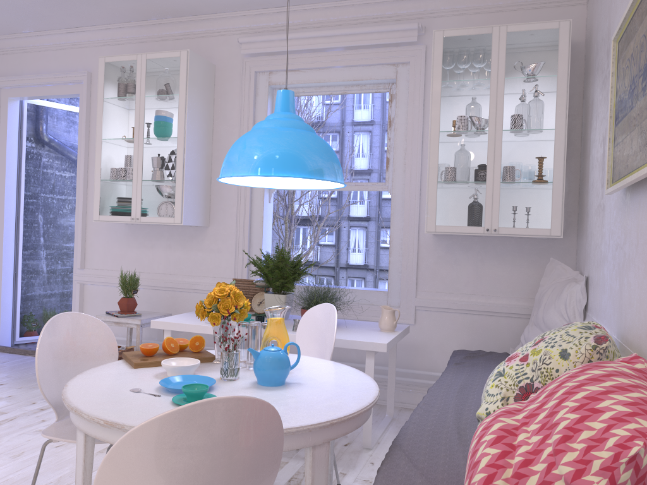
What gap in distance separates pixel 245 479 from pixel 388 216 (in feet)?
21.0

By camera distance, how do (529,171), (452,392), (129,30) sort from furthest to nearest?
(129,30) → (529,171) → (452,392)

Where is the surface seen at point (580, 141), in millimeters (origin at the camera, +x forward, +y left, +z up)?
(3681, -1692, 662)

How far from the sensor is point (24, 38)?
202 inches

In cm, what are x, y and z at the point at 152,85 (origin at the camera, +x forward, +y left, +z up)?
(426, 130, 119)

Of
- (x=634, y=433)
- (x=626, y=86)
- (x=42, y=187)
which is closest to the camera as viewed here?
(x=634, y=433)

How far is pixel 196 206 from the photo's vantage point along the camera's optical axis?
172 inches

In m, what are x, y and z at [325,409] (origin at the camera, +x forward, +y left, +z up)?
(1.80, -0.01, -0.54)

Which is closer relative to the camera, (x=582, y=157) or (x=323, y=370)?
(x=323, y=370)

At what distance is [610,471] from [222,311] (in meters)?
1.53

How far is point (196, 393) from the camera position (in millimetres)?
1788

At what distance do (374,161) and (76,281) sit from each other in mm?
2824

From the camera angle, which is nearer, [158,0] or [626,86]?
[626,86]

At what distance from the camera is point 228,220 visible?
14.7 ft

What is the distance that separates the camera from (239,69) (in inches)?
176

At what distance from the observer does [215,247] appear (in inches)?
178

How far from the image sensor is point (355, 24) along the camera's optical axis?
4170 mm

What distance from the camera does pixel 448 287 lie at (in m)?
3.95

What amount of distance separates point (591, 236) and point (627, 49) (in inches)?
53.5

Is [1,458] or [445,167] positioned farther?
[445,167]

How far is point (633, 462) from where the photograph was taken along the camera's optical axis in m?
1.11

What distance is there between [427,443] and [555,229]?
1914 millimetres

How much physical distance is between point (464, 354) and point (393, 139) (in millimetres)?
1687
